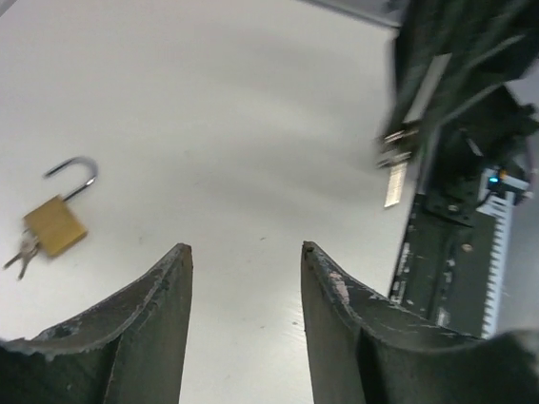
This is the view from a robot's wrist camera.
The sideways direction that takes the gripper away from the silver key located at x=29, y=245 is right.
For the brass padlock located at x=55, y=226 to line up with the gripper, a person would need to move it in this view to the right.
